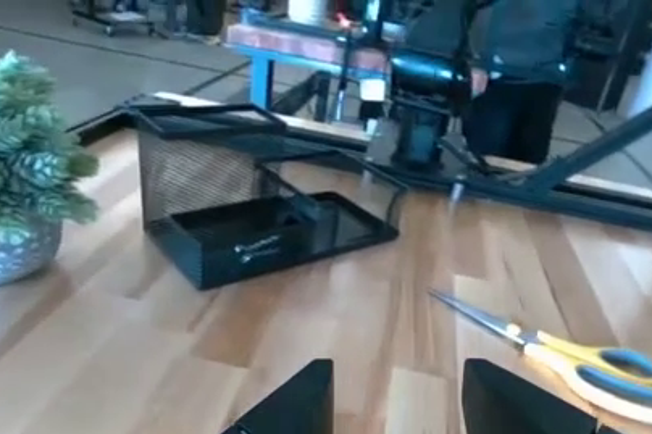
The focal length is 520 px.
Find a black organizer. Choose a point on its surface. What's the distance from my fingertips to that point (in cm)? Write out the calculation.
Where the fingertips would meet: pixel (408, 386), depth ≈ 11.0 cm
Black organizer: pixel (239, 225), depth ≈ 43.2 cm
Forward = object depth - fingertip depth = 43.2 - 11.0 = 32.2 cm
Right of the fingertips ≈ -11.0 cm
Down from the fingertips ≈ -7.7 cm
Straight-line distance = √(forward² + right² + down²) = √(32.2² + (-11.0)² + (-7.7)²) = 34.9 cm
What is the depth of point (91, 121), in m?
0.597
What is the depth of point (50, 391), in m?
0.280
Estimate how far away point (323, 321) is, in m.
0.373
